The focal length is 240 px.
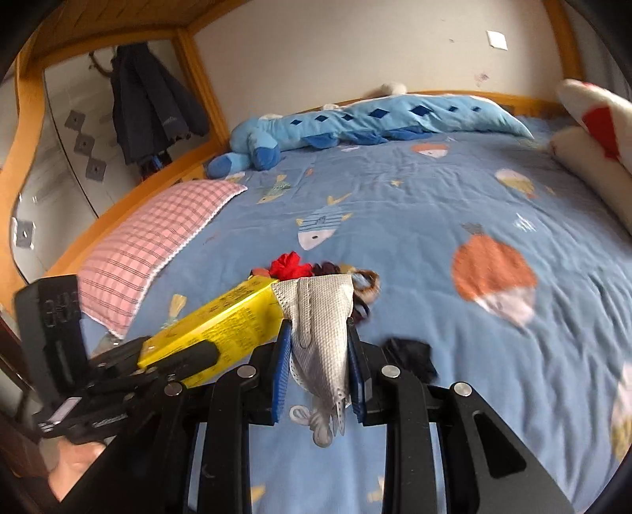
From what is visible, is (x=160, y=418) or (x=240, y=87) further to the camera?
(x=240, y=87)

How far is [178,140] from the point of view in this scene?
102.7 centimetres

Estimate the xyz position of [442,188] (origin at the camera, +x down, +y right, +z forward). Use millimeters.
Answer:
(-181, 297, 491)

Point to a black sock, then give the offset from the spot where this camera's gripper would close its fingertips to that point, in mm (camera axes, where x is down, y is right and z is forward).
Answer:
[411, 354], offset (50, 93, 84)

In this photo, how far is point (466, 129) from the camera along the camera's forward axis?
0.727 metres

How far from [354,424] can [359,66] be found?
125.5 cm

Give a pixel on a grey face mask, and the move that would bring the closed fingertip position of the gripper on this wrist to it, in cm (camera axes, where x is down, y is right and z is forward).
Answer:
(320, 328), offset (-0.8, 0.1, -2.1)

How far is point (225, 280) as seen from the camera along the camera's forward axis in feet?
1.448

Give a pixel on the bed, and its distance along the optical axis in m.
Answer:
[415,222], 0.419 m

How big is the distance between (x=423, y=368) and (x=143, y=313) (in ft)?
1.680

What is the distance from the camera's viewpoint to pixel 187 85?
0.923 meters

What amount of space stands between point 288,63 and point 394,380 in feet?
4.321

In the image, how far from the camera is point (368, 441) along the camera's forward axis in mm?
181

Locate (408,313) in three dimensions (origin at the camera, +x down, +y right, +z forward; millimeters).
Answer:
(58, 114, 277)

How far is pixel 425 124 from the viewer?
0.770 meters

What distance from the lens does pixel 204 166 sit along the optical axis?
1.080m

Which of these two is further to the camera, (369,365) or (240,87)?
(240,87)

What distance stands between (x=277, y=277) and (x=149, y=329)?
284 millimetres

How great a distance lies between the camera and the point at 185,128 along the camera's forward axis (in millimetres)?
910

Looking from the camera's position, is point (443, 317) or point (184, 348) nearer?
point (184, 348)
